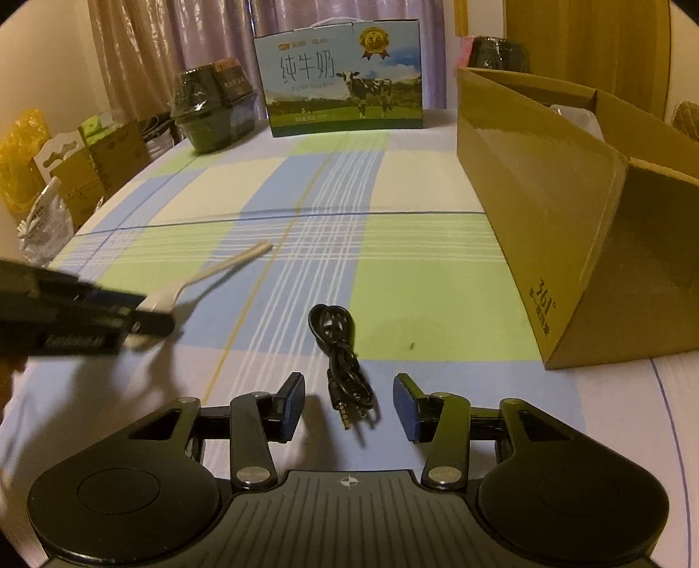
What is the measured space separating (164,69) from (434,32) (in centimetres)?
129.0

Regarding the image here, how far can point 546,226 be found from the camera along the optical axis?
0.160 metres

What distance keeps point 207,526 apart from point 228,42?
5.527ft

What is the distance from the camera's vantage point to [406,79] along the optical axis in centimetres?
43.7

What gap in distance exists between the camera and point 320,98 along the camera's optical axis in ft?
1.577

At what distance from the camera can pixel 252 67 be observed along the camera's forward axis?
1159 millimetres

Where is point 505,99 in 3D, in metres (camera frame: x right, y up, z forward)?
(0.114, 0.146, 0.183)

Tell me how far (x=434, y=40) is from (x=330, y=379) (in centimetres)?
146.4

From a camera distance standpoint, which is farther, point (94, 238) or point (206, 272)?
point (94, 238)

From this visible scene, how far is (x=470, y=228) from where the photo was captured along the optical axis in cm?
28.0

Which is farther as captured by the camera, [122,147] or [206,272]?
[122,147]

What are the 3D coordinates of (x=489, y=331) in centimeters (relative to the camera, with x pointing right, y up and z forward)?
(9.1, -1.9, 19.6)

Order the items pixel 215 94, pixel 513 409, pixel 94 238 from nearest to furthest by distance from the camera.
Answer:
pixel 513 409 < pixel 94 238 < pixel 215 94

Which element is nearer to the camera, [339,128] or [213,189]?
[213,189]

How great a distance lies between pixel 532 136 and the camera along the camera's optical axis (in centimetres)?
15.6

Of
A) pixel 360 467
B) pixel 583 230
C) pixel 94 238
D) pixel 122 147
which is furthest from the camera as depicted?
pixel 122 147

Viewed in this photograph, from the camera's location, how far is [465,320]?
206 millimetres

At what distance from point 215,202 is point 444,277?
29.9cm

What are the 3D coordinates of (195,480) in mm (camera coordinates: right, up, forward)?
(-30, -35, 52)

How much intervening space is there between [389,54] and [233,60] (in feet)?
1.039

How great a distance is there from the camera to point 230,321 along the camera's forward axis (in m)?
0.228

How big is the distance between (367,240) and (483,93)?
0.576 ft

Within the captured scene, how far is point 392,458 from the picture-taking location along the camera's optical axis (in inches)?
5.79
